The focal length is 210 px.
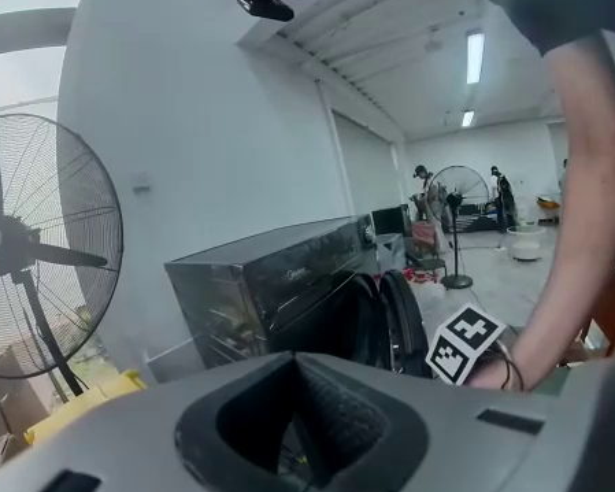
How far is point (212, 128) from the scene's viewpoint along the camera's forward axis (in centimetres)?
116.0

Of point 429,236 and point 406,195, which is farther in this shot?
point 406,195

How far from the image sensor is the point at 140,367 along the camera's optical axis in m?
0.699

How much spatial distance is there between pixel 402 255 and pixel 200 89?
2.083 meters

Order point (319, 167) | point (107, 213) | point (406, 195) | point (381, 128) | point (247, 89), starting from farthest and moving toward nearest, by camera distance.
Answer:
point (406, 195) → point (381, 128) → point (319, 167) → point (247, 89) → point (107, 213)

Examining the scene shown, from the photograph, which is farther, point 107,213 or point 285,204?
point 285,204

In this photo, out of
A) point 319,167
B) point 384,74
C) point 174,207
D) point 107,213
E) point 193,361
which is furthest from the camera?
point 384,74

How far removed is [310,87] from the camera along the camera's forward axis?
2.403 metres

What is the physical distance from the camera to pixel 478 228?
3.555 meters

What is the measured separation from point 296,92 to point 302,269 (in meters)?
2.454

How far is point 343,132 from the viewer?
323.8 cm

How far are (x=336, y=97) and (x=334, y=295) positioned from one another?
362.1cm

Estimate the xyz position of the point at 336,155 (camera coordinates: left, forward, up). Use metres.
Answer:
(-0.408, 2.723, 1.245)

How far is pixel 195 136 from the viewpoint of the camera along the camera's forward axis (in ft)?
3.466

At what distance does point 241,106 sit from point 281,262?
61.07 inches

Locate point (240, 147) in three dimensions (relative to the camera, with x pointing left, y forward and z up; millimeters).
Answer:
(470, 1350, 711)

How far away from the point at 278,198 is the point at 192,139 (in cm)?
79.4

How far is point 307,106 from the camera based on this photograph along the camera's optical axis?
2252 millimetres

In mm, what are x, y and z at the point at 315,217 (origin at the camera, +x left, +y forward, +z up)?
(-86, 2110, 295)

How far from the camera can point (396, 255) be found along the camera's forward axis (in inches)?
67.85

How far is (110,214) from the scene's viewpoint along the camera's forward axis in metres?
0.447

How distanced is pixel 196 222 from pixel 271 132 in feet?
3.592

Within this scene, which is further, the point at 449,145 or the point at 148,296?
the point at 449,145
